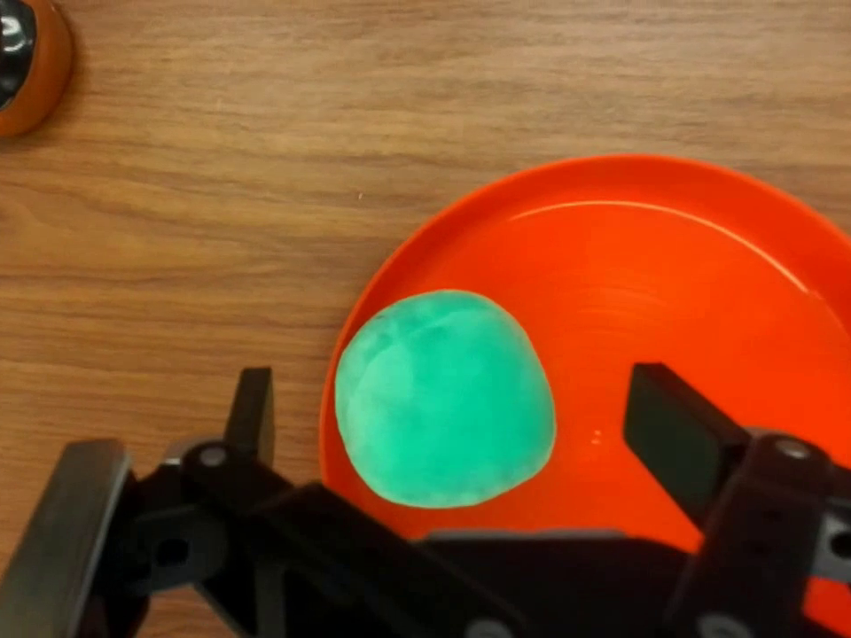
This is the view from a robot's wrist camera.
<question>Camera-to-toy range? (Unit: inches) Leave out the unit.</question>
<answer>7.5</answer>
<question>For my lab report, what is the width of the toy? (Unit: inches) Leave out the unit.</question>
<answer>2.6</answer>
